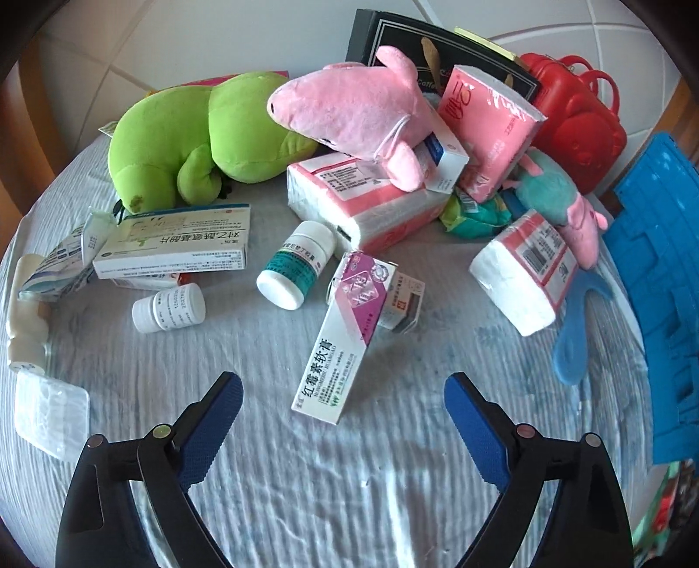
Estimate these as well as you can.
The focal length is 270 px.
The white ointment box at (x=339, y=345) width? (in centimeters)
I'd estimate 3 centimeters.
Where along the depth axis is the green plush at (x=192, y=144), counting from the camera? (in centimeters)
About 17 centimeters from the camera.
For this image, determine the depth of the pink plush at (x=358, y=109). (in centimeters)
I'd say 14 centimeters.
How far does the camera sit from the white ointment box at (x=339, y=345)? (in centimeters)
It's about 15 centimeters away.
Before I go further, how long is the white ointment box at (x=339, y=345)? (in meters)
Roughly 0.10 meters at its longest.
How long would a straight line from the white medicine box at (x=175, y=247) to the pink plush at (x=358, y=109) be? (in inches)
It's about 6 inches.
